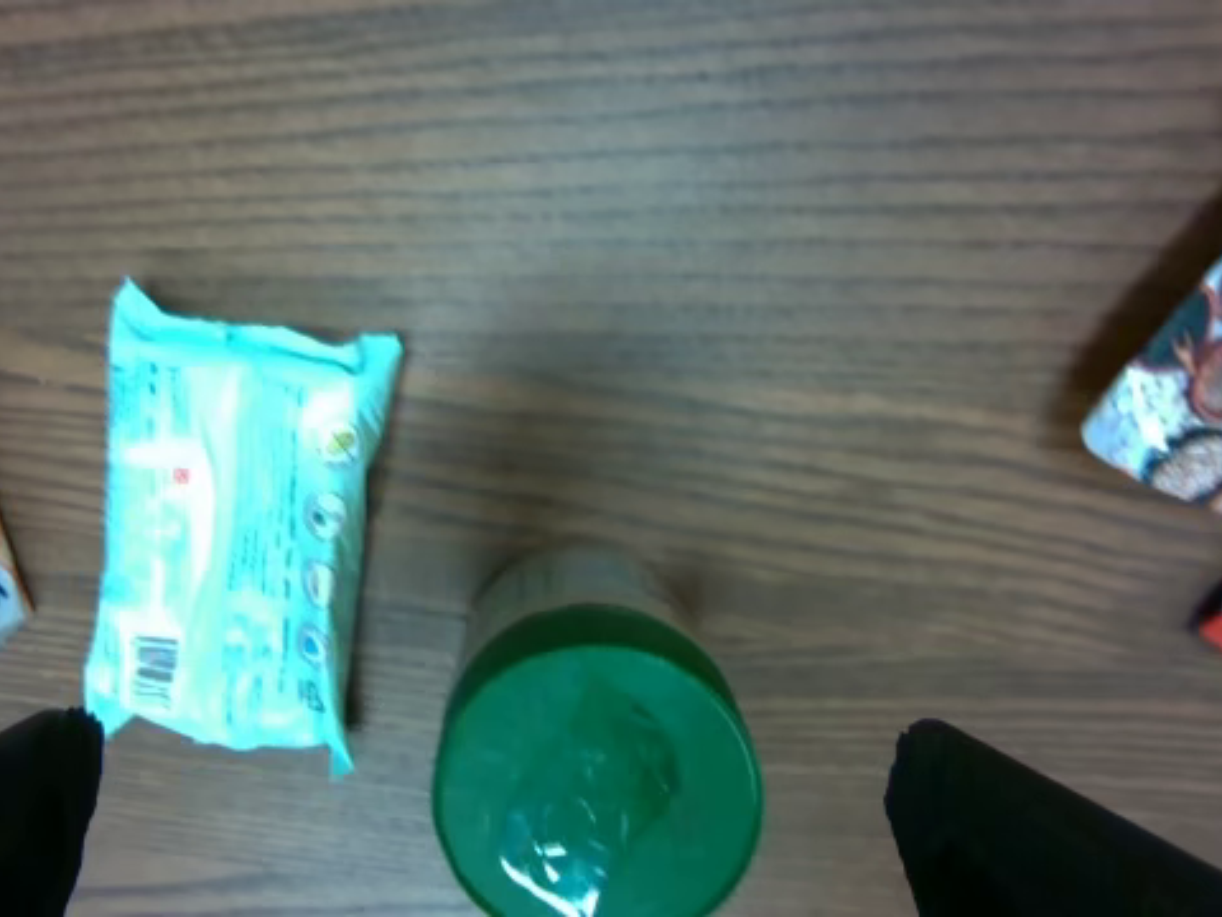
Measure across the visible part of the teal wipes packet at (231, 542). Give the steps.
Actual span ~ 12.1 cm
Edge pixels: (208, 742), (257, 327)
Apparent span = sqrt((257 - 208)**2 + (742 - 327)**2) = 418 px
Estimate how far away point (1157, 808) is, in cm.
24.0
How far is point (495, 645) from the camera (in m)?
0.17
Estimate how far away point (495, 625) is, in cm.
18.7
